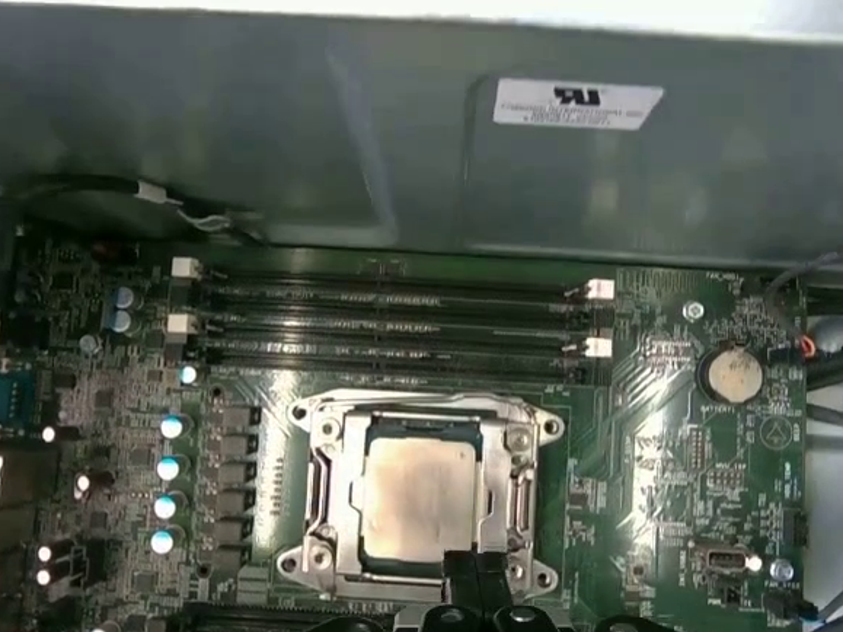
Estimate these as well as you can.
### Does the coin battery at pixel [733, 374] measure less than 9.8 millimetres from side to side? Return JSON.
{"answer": false}

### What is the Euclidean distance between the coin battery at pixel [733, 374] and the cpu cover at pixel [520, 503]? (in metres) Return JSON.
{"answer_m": 0.091}

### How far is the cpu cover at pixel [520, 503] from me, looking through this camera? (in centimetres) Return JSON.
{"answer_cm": 20.7}

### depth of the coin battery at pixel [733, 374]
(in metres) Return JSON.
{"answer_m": 0.211}

